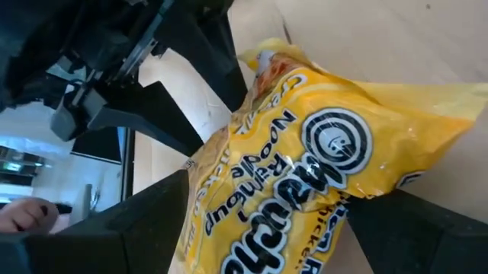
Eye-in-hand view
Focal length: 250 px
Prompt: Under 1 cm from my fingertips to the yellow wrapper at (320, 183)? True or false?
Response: False

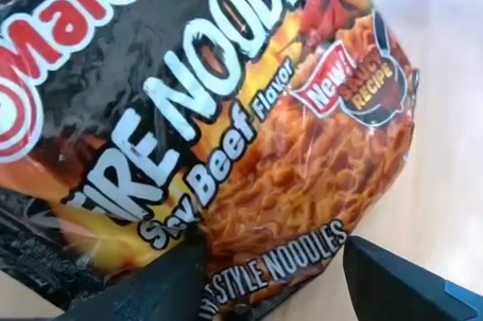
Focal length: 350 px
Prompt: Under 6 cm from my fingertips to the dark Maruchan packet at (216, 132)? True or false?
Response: True

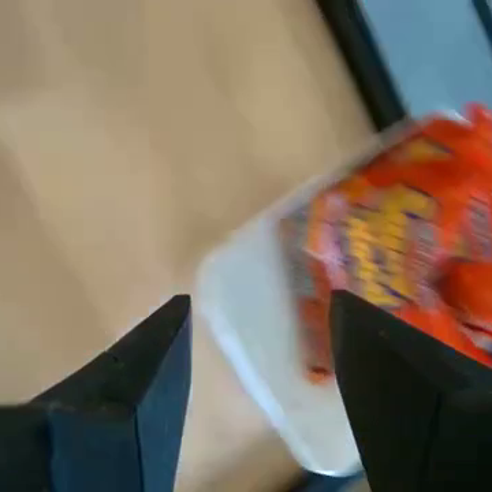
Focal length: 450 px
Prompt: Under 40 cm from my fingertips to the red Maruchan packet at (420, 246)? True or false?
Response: True

